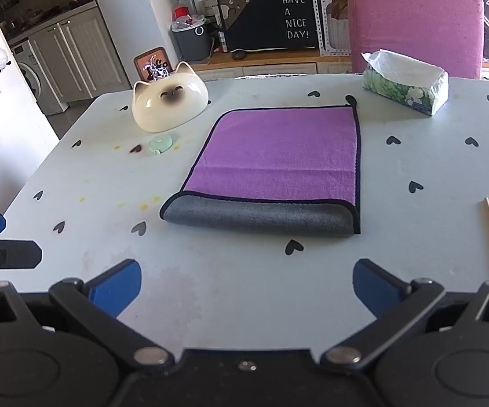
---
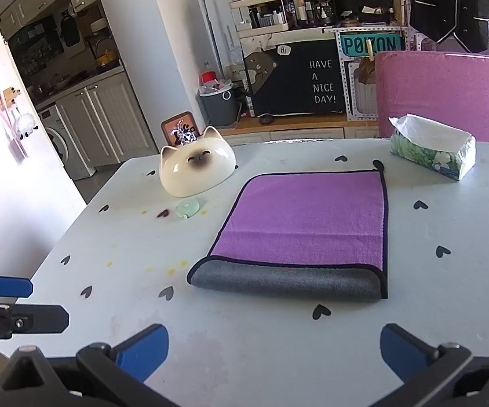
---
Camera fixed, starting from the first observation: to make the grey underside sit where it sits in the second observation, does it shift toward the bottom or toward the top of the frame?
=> toward the bottom
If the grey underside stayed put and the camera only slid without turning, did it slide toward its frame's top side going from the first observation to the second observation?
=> yes
